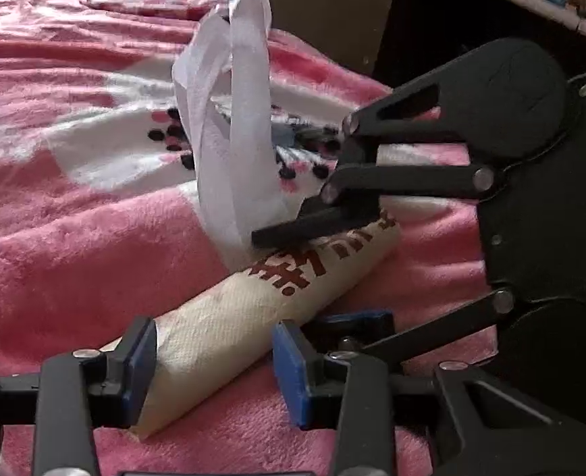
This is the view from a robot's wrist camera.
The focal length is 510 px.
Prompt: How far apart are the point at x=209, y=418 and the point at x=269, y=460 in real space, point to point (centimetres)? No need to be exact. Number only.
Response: 2

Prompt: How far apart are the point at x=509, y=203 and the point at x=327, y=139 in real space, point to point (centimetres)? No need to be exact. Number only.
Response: 16

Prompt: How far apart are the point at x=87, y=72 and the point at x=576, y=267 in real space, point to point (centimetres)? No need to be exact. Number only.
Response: 31

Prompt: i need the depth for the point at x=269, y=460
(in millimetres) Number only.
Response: 141

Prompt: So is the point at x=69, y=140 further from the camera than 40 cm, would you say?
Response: no

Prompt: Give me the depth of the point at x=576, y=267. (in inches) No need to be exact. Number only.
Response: 5

